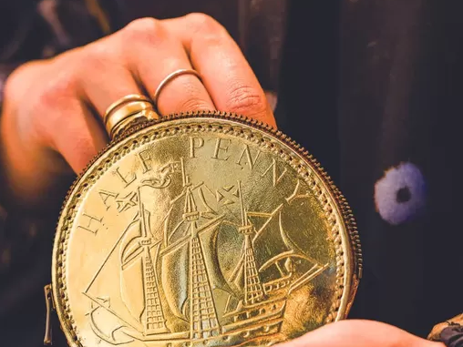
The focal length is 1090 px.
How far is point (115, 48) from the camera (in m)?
0.443
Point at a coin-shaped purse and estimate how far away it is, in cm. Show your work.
Location: (199, 250)
Edge pixels: (56, 310), (341, 195)
Span in pixels = √((341 - 56)² + (310 - 195)²) = 307 px
Physical span ≈ 11.6 cm
Depth = focal length · physical span / span in pixels = 1090 · 11.6 / 307 = 41.2 cm
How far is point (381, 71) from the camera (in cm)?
42.8
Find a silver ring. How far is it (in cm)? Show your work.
Location: (170, 78)
Edge pixels: (154, 93), (193, 68)
Span in pixels = √((193 - 154)² + (93 - 68)²) = 46 px
Physical span ≈ 1.8 cm
Depth = focal length · physical span / span in pixels = 1090 · 1.8 / 46 = 42.7 cm
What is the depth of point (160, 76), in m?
0.429
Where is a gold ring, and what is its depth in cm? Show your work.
Location: (128, 114)
Edge pixels: (104, 125), (151, 102)
Span in pixels = √((151 - 104)² + (125 - 102)²) = 52 px
Physical span ≈ 2.1 cm
Depth = focal length · physical span / span in pixels = 1090 · 2.1 / 52 = 44.0 cm
